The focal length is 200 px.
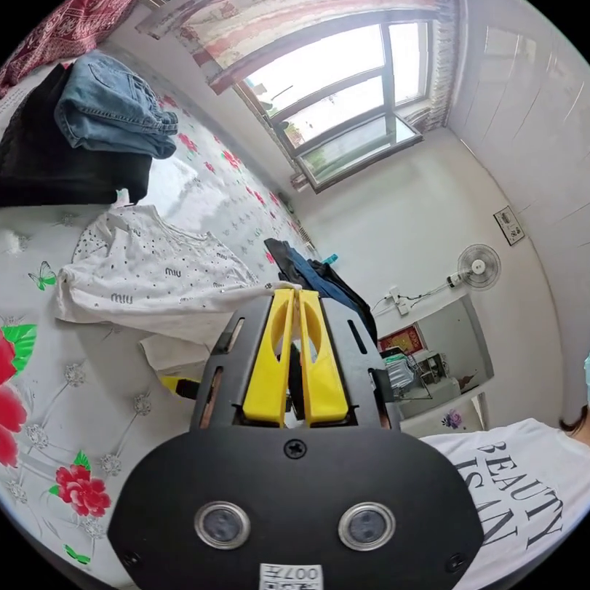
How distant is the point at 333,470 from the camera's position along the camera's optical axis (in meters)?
0.042

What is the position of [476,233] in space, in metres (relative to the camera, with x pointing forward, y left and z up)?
(1.661, -2.005, 0.667)

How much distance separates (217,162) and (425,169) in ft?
7.429

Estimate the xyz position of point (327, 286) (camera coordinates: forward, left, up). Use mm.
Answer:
(1235, -195, 50)

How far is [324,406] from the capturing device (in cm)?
6.3

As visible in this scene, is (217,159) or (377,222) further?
(377,222)

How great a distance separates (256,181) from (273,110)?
30.53 inches

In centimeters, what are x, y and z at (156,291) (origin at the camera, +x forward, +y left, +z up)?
(37.7, 29.3, 0.7)

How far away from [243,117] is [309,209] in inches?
51.90

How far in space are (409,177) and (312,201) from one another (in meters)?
1.215

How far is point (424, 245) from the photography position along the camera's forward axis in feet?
6.285

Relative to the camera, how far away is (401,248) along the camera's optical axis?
201.5 cm

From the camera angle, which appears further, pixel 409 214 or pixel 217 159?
pixel 409 214

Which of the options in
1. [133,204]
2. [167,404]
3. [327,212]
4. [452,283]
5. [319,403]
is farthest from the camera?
[327,212]

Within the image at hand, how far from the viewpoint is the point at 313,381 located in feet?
0.234

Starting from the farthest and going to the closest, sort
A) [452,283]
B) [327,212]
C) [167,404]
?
[327,212] → [452,283] → [167,404]

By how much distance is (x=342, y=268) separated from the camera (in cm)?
226.6

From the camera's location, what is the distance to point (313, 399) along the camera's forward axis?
0.214 ft

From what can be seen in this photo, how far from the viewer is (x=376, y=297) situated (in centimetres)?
215.5

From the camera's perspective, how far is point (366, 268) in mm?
2171

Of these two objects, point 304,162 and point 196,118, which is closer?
point 196,118

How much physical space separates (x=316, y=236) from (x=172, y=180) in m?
1.918

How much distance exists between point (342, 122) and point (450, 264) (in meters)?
1.985
